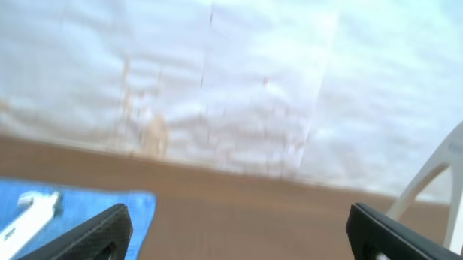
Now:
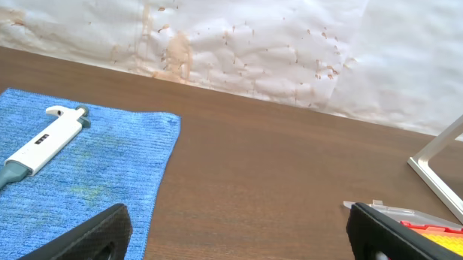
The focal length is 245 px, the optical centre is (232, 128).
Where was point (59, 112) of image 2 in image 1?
[30, 202]
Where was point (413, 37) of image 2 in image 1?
[361, 113]
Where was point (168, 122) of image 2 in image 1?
[143, 203]
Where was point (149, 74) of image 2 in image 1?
[127, 152]
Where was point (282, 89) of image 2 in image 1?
[254, 161]
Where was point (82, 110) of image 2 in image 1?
[55, 198]
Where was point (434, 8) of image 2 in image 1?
[372, 90]
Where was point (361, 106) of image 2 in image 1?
[328, 173]
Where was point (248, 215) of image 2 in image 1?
out of view
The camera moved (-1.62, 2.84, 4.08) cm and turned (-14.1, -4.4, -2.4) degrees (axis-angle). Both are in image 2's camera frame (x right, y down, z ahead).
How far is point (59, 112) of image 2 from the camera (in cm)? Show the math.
Match in image 1: (30, 202)
Lens distortion: small
With the camera's turn undone = (30, 202) rotated by (14.1, 4.4, 2.4) degrees = (65, 130)
Shift in y = 130 - 112 = 18 px
Pixels from centre = 130 - 128 = 2 px
Depth = (focal length * move down - pixels from centre * move ahead) / shift = (245 * 2.84 - 2 * 4.08) / 18 = (695.8 - 8.16) / 18 = 687.64 / 18 = 38.2 cm
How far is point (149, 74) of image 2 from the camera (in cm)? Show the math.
Match in image 1: (127, 152)
Lens distortion: small
With the camera's turn undone = (127, 152) rotated by (14.1, 4.4, 2.4) degrees = (148, 88)
Shift in y = 88 - 74 = 14 px
Pixels from centre = 88 - 128 = -40 px
Depth = (focal length * move down - pixels from centre * move ahead) / shift = (245 * 2.84 - (-40) * 4.08) / 14 = (695.8 - (-163.2)) / 14 = 859 / 14 = 61.4 cm
